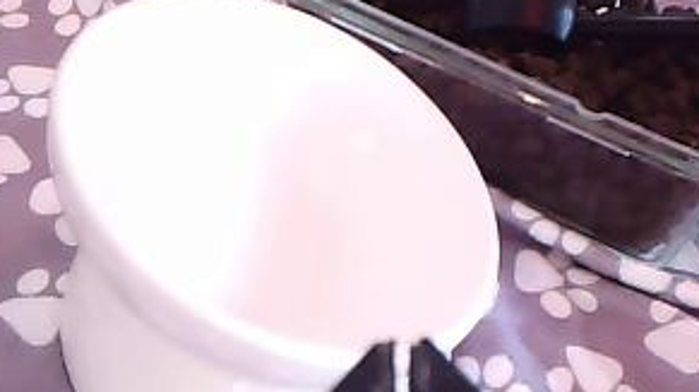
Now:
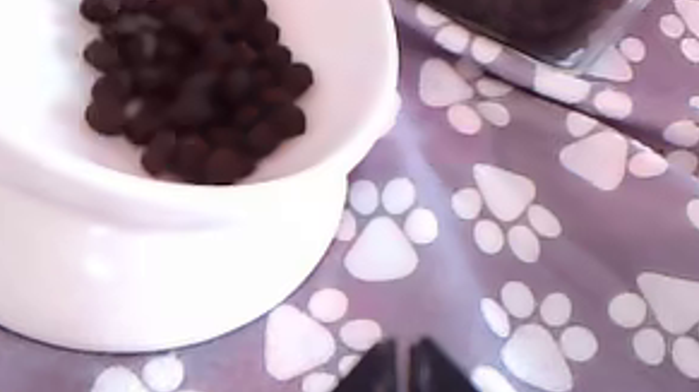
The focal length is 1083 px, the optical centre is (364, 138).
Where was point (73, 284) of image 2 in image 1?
out of view
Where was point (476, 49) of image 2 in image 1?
[566, 241]
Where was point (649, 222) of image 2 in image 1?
out of view
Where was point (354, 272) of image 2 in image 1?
out of view
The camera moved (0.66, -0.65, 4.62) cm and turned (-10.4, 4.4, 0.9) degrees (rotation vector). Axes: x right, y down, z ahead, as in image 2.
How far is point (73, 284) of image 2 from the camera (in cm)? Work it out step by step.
Same point in image 1: out of view, so can't triangulate
Depth by eye ≈ 24.7 cm
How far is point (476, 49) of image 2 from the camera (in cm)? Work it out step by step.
Same point in image 1: (566, 241)
Lens distortion: small
Without the rotation = (566, 241) rotated by (10.4, -4.4, -0.9) degrees = (481, 41)
Parallax in y = 41 − 49 = -8 px, too small to triangulate
Depth by eye ≈ 33.3 cm
